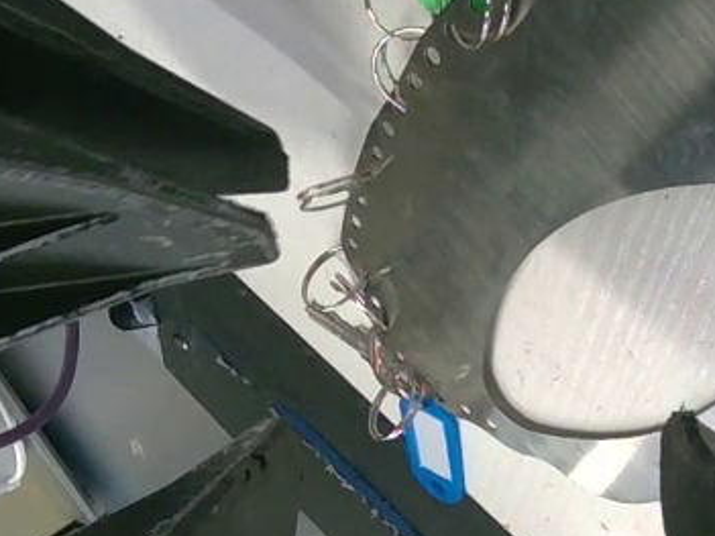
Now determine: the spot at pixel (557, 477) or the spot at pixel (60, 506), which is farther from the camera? The spot at pixel (60, 506).
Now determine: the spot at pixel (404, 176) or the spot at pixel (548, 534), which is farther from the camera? The spot at pixel (548, 534).
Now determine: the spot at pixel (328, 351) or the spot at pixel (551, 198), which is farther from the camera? The spot at pixel (328, 351).
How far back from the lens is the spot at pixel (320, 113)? 24.8 centimetres.
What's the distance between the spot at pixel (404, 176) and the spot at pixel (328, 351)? 10.7 centimetres.
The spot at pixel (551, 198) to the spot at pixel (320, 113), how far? 8.2 centimetres.
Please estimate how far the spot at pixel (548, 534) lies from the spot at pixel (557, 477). 2.8 centimetres.
